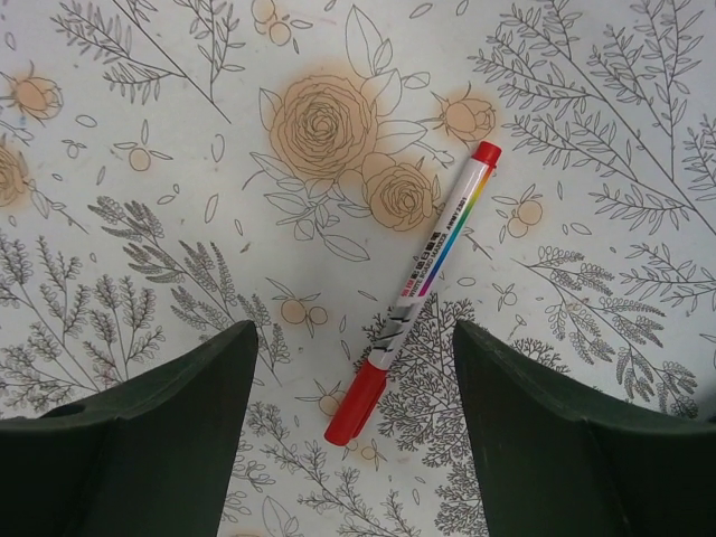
1. Determine whether pixel column 8, row 357 or pixel column 72, row 71 is closer to the camera.
pixel column 72, row 71
2. How far does the camera sit from the red cap at column 358, row 404 (mm)?
190
3. is the camera less than 70mm away from pixel column 571, row 73
No.
4. Which is further into the scene, pixel column 671, row 182 or pixel column 514, row 395?
pixel column 671, row 182
